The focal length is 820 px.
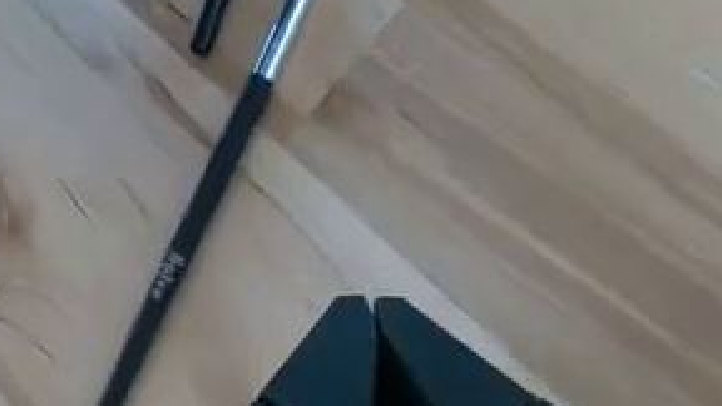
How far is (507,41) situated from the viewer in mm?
176

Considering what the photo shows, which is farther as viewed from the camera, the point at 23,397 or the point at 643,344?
the point at 23,397

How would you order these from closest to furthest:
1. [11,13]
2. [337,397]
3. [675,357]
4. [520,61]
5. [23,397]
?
[337,397]
[675,357]
[520,61]
[23,397]
[11,13]

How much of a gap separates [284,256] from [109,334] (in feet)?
0.158

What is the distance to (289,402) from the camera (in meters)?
0.074

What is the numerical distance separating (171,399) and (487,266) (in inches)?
3.03

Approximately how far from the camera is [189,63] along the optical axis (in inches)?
7.85

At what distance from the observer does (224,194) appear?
18.9cm

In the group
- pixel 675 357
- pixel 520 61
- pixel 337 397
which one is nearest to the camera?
pixel 337 397

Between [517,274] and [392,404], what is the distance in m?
0.083

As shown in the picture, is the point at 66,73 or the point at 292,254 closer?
the point at 292,254

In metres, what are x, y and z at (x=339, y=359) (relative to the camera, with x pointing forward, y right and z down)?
(0.084, -0.002, 0.016)

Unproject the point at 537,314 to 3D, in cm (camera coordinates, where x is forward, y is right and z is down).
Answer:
(16.3, 3.4, 2.2)

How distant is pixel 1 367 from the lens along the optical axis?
0.651 feet

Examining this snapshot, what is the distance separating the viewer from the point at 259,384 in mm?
177

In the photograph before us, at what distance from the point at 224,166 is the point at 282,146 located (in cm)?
1.5

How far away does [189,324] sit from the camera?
0.185m

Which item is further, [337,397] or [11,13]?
[11,13]

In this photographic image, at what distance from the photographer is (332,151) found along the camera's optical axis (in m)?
0.183

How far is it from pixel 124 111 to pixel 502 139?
0.095 m

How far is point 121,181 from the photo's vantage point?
198 mm

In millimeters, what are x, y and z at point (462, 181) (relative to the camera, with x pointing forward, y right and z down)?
(172, 21, -5)

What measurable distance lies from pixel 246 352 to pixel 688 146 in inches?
3.95
